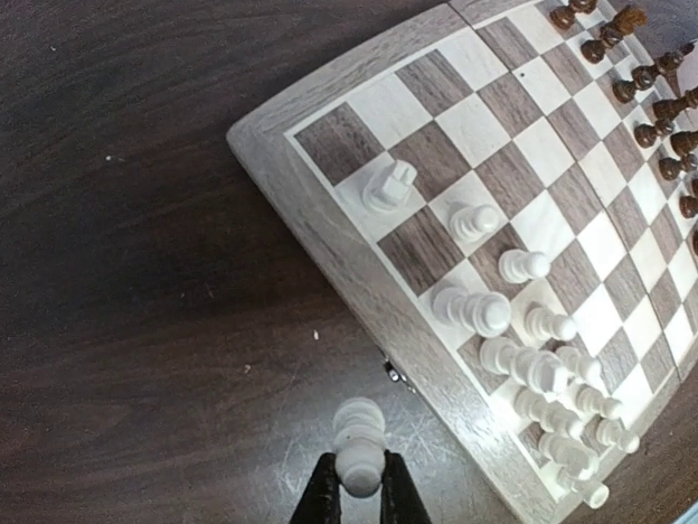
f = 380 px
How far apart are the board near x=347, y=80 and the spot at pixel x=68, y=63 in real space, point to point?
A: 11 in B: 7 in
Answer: B
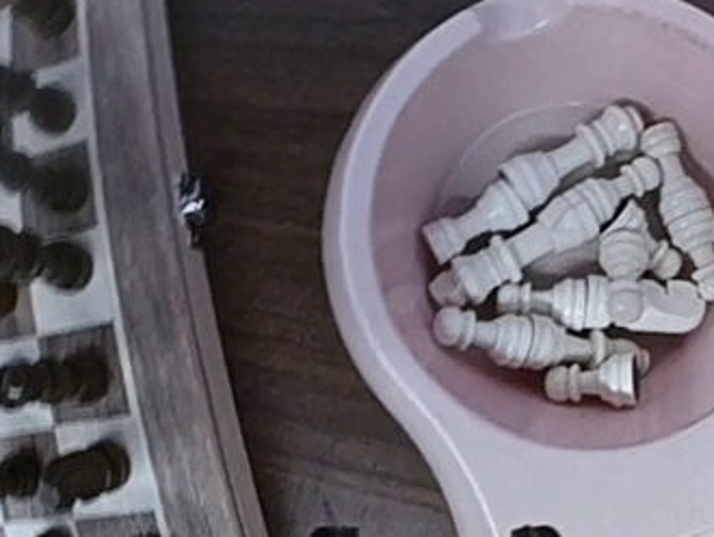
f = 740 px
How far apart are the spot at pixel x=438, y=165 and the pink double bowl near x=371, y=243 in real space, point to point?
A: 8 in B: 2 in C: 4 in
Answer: B
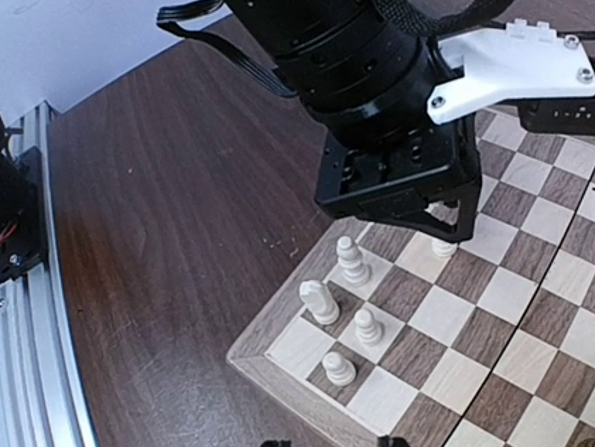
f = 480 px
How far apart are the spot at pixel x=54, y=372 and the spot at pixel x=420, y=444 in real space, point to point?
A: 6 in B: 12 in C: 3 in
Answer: B
